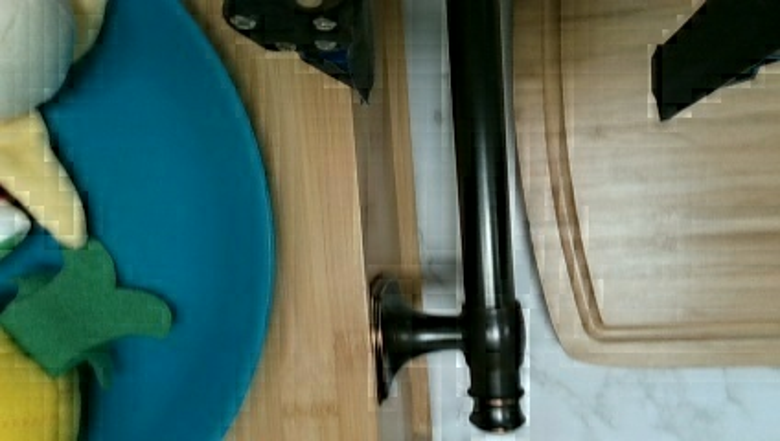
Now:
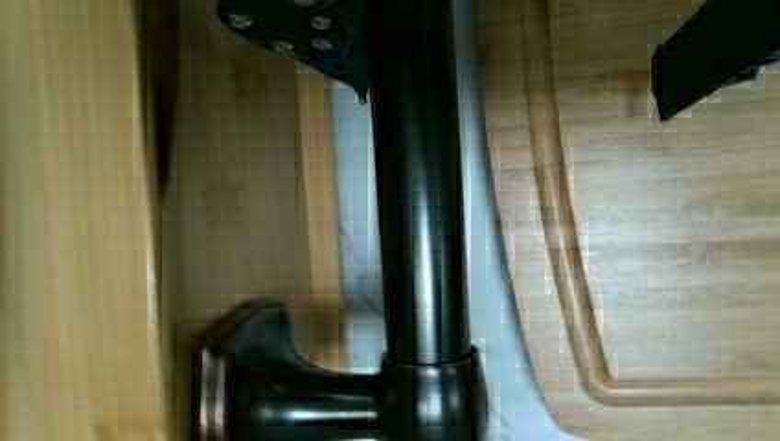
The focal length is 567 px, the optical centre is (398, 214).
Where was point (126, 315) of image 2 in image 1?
[349, 276]
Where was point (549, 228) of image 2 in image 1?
[561, 226]
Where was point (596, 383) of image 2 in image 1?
[594, 328]
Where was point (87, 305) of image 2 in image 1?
[329, 271]
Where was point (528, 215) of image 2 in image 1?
[547, 217]
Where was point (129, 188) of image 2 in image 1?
[352, 214]
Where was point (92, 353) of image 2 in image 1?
[332, 295]
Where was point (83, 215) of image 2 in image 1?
[328, 227]
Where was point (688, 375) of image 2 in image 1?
[654, 323]
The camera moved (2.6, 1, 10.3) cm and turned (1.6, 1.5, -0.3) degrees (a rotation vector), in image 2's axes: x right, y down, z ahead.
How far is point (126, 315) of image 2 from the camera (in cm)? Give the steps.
Match in image 1: (349, 276)
Lens distortion: small
Without the rotation = (349, 276) rotated by (-1.6, -1.5, 0.3) degrees = (333, 292)
Shift in x = 333 - 126 = 207 px
Pixels from centre = 333 - 398 = -65 px
Depth = (focal length · move right - pixels from centre · move ahead) / shift = (567 · 2.6 - (-65) · 10.3) / 207 = (1474.2 - (-669.5)) / 207 = 2143.7 / 207 = 10.4 cm
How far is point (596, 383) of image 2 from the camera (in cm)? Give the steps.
Match in image 1: (594, 328)
Lens distortion: small
Without the rotation = (594, 328) rotated by (-1.6, -1.5, 0.3) degrees = (578, 344)
Shift in y = 344 - 383 = -39 px
Pixels from centre = 344 - 214 = 130 px
Depth = (focal length · move down - pixels from centre · move ahead) / shift = (567 · 1 - 130 · 10.3) / (-39) = (567 - 1339) / (-39) = -772 / (-39) = 19.8 cm
